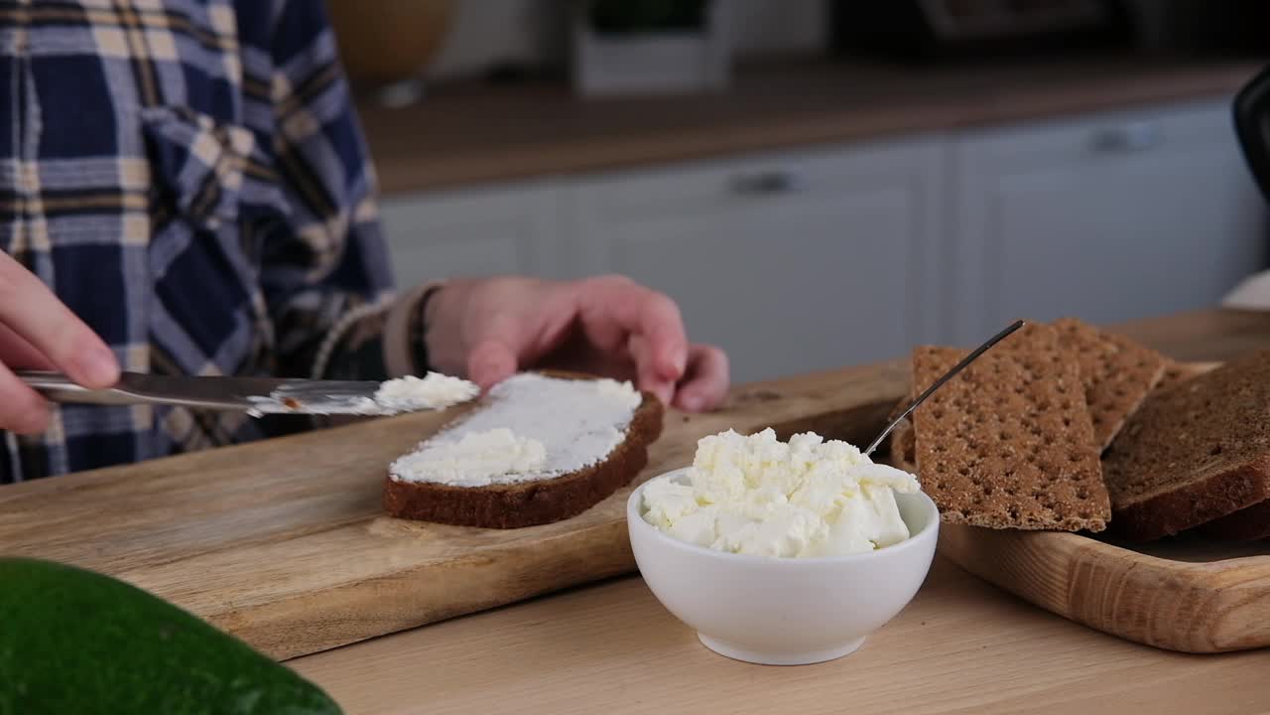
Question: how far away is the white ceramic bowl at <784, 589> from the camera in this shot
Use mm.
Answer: Roughly 694 mm.

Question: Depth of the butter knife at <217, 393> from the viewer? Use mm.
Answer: Looks like 814 mm.

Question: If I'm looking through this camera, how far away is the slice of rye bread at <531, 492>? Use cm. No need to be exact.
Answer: Approximately 79 cm.

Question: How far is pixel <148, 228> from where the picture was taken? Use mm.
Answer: It's 1055 mm away.

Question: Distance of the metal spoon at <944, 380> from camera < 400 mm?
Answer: no

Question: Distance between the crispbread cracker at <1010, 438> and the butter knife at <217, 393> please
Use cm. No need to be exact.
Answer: Around 29 cm, point to point.

